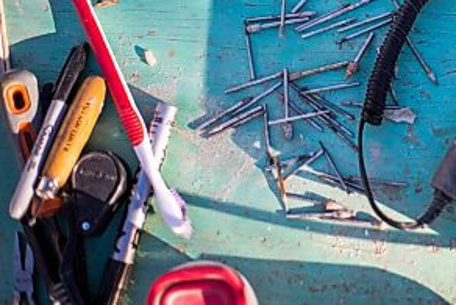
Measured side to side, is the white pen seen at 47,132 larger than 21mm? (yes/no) No.
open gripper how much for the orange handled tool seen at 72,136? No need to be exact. It measures about 21mm.
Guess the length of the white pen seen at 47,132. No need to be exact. I'd put the white pen seen at 47,132 at 133mm.
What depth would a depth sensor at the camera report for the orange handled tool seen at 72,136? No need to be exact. 856mm.
